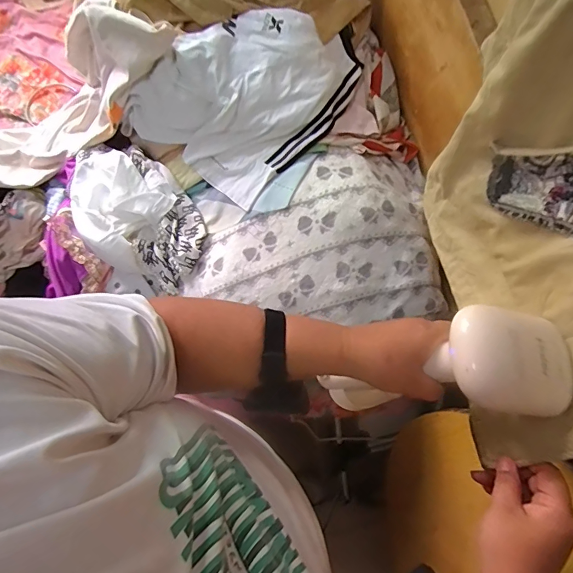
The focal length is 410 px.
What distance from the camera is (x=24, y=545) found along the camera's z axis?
0.17 metres

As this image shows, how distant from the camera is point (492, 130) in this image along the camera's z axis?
0.44 meters

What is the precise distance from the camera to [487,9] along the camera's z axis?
64.0cm

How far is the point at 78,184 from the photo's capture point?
2.579 ft

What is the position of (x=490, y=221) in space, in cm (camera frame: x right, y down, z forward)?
(23.5, -7.6, 48.3)

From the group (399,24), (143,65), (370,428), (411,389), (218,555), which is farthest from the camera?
(370,428)

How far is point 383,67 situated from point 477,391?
761mm

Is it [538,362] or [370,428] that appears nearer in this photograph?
[538,362]

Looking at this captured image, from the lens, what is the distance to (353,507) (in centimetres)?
122.6

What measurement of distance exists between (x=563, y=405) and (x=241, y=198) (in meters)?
0.57

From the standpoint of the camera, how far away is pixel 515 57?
0.38m

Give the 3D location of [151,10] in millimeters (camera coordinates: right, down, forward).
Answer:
(-242, -492, 713)

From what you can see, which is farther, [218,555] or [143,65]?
[143,65]

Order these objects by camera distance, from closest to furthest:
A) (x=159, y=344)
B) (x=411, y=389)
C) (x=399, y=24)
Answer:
(x=159, y=344), (x=411, y=389), (x=399, y=24)

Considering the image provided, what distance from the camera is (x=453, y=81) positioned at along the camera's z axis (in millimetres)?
724

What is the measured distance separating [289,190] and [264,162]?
0.07m

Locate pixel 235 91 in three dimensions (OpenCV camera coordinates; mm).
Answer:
(-92, -352, 730)

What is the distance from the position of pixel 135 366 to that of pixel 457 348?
0.28 meters

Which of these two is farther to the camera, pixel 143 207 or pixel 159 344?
pixel 143 207

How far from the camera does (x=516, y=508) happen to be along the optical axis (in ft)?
1.21

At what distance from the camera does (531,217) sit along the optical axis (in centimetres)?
42.9

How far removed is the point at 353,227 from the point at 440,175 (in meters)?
0.20

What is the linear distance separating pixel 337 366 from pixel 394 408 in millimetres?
632
